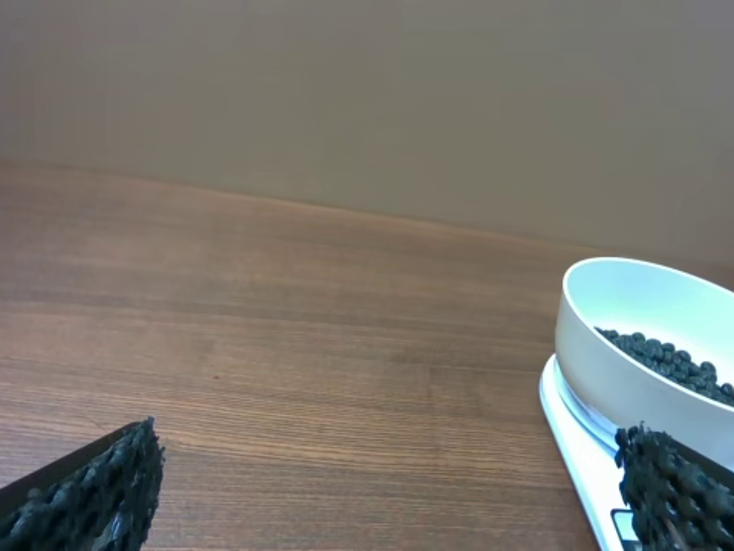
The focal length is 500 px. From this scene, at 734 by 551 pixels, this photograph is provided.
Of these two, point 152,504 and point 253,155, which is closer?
point 152,504

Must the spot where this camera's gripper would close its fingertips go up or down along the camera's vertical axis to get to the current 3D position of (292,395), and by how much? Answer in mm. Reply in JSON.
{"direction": "down", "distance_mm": 46}

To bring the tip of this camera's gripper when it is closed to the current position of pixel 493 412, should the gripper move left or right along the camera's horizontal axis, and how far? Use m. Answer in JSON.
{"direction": "right", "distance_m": 0.084}

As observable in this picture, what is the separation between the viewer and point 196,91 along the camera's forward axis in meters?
0.557

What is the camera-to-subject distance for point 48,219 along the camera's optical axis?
48.7 centimetres

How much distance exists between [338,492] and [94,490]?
0.219 meters

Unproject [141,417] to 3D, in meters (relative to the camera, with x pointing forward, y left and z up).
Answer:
(0.304, 0.133, -0.084)

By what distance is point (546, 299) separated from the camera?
0.502 metres

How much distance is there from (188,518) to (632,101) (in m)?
0.591

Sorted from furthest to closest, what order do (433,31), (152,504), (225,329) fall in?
(433,31) > (225,329) > (152,504)

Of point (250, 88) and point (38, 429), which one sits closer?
point (38, 429)

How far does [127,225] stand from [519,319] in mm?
388

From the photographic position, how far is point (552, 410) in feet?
1.090

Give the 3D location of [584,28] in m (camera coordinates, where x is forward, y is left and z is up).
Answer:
(0.513, -0.234, 0.265)

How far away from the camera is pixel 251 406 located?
1.057 ft

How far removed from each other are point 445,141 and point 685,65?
28.2cm

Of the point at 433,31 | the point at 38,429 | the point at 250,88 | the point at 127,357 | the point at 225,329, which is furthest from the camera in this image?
the point at 250,88

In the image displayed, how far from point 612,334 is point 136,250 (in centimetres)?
41.1

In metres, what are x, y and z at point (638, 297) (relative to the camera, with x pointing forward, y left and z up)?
(0.370, -0.211, -0.017)

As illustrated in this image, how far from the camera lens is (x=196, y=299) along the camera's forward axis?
1.356ft

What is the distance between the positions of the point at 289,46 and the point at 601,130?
36.8cm

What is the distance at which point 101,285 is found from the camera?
1.347 feet

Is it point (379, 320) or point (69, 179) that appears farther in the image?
point (69, 179)

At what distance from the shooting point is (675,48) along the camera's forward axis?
520 mm

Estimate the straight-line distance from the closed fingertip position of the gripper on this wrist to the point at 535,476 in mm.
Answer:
249

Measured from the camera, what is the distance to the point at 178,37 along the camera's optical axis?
530 millimetres

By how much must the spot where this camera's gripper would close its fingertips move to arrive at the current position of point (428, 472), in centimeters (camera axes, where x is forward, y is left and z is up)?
(20.1, -3.1, -8.5)
